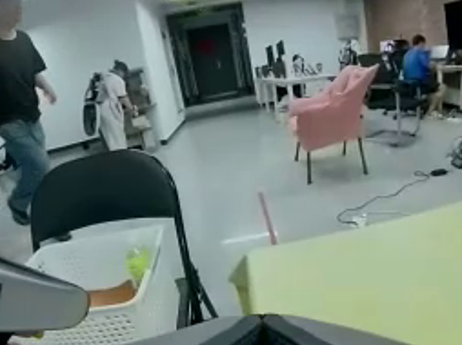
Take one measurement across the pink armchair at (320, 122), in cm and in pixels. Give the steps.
Actual size ≈ 56.2 cm
Endpoints: (289, 120), (360, 126)
Size in the image = √((360 - 289)² + (126 - 120)²) = 71 px
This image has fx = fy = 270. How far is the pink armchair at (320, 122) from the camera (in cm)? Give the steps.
Distance = focal length · actual size / size in the image = 270 · 56.2 / 71 = 213.7 cm
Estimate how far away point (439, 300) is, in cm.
51.0
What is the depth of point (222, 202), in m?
2.101
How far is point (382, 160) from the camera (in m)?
2.376
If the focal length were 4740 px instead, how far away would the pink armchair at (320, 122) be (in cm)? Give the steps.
Distance = focal length · actual size / size in the image = 4740 · 56.2 / 71 = 3751.9 cm
